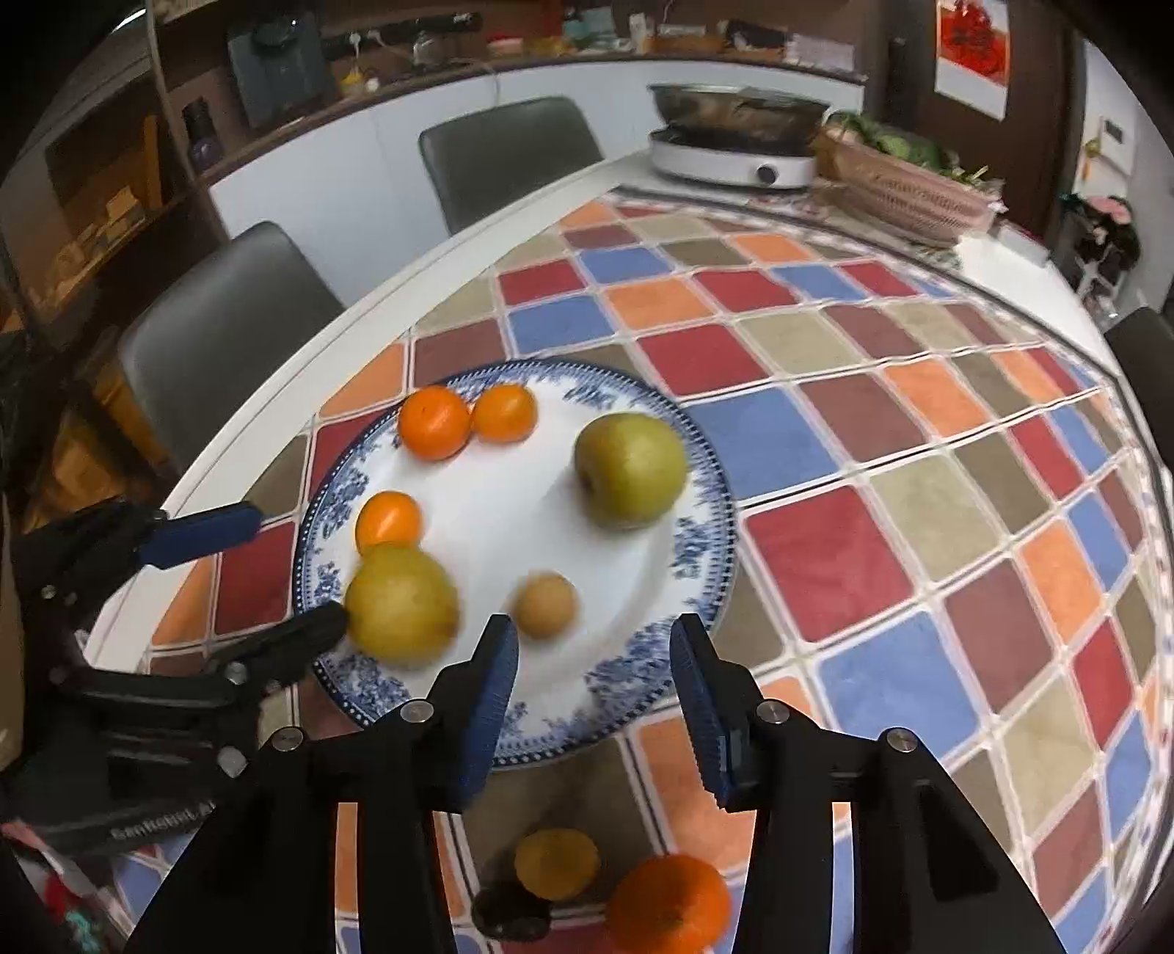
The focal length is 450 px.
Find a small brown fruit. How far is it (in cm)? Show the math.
Position in the image: (544, 603)
Endpoints: (528, 577), (562, 635)
Size in pixels = √((562 - 528)² + (635 - 577)²) = 67 px
Physical size ≈ 2.5 cm
Depth = focal length · physical size / size in pixels = 450 · 2.5 / 67 = 16.8 cm
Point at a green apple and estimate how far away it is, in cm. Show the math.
Position in the image: (629, 470)
Endpoints: (615, 413), (651, 524)
Size in pixels = √((651 - 615)² + (524 - 413)²) = 117 px
Physical size ≈ 4.6 cm
Depth = focal length · physical size / size in pixels = 450 · 4.6 / 117 = 17.7 cm
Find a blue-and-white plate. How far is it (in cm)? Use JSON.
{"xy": [704, 484], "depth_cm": 19.8}
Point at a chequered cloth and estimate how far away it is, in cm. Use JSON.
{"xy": [828, 542], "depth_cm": 18.8}
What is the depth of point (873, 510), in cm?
19.5
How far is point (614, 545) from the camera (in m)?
0.197
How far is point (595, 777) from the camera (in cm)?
14.5
